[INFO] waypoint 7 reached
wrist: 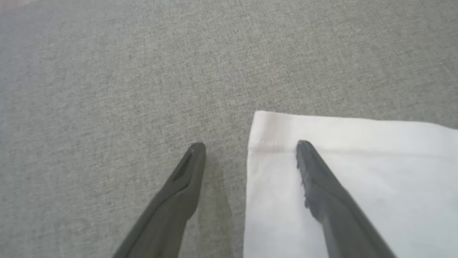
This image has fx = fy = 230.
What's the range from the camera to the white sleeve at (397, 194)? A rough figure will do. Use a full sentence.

The camera's distance to the white sleeve at (397, 194) comes out to 0.09 metres.

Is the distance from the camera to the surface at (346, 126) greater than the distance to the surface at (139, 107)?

no

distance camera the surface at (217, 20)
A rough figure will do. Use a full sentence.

Judging by eye, the surface at (217, 20) is 0.15 metres from the camera.

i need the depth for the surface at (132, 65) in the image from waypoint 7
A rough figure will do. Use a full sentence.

The camera is separated from the surface at (132, 65) in the image from waypoint 7 by 0.15 metres.

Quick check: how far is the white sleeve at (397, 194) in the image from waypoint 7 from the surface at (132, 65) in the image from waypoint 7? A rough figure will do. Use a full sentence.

The straight-line distance between the white sleeve at (397, 194) in the image from waypoint 7 and the surface at (132, 65) in the image from waypoint 7 is 0.16 metres.

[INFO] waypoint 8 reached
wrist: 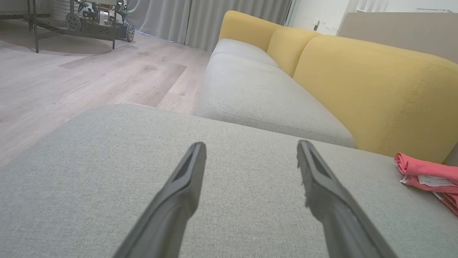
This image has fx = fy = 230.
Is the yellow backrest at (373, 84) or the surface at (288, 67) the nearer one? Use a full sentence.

Measured from the camera, the closer of the yellow backrest at (373, 84) and the surface at (288, 67) is the yellow backrest at (373, 84).

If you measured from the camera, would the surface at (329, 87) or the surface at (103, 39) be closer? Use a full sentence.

Of the surface at (329, 87) and the surface at (103, 39), nearest the camera position is the surface at (329, 87).

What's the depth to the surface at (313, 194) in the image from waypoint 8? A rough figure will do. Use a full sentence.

The surface at (313, 194) in the image from waypoint 8 has a depth from the camera of 0.08 metres.

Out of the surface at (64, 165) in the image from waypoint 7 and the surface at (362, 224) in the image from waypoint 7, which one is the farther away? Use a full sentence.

Comparing how far the surface at (64, 165) in the image from waypoint 7 and the surface at (362, 224) in the image from waypoint 7 are from the camera, the farther is the surface at (64, 165) in the image from waypoint 7.

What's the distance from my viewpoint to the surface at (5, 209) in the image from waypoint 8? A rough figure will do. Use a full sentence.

The image puts the surface at (5, 209) in the image from waypoint 8 at a depth of 0.26 metres.

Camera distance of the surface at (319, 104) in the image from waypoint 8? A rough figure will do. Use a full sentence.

The surface at (319, 104) in the image from waypoint 8 sits 1.02 metres from the camera.

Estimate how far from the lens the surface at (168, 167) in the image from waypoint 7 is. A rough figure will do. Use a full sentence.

The camera's distance to the surface at (168, 167) in the image from waypoint 7 comes out to 0.12 metres.

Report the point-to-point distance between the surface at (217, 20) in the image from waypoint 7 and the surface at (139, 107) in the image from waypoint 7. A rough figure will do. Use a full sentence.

The distance of the surface at (217, 20) in the image from waypoint 7 from the surface at (139, 107) in the image from waypoint 7 is about 0.07 metres.

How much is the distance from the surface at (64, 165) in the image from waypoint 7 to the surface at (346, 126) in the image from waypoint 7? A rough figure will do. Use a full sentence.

Between the surface at (64, 165) in the image from waypoint 7 and the surface at (346, 126) in the image from waypoint 7, the distance is 0.15 metres.

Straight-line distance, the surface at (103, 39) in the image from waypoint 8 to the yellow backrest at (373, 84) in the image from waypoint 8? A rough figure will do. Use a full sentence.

From the surface at (103, 39) in the image from waypoint 8 to the yellow backrest at (373, 84) in the image from waypoint 8 it is 2.46 metres.

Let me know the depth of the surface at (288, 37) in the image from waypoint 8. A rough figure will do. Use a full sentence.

The image puts the surface at (288, 37) in the image from waypoint 8 at a depth of 2.05 metres.

